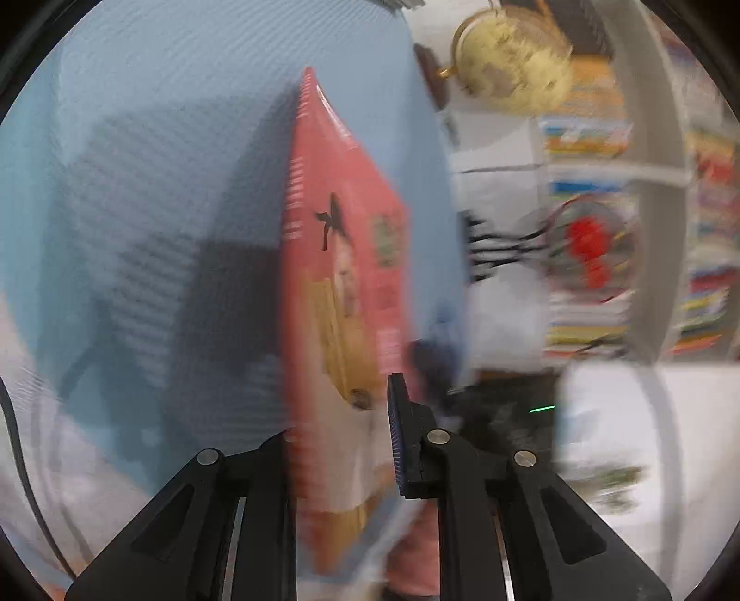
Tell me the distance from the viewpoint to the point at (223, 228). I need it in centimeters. 10.1cm from the camera.
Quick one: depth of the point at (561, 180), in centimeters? It's 47.0cm away.
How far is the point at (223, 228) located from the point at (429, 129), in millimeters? approx 340mm
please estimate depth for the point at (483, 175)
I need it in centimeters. It's about 53.1cm away.
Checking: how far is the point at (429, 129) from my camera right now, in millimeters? 325mm.
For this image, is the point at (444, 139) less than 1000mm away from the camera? Yes.
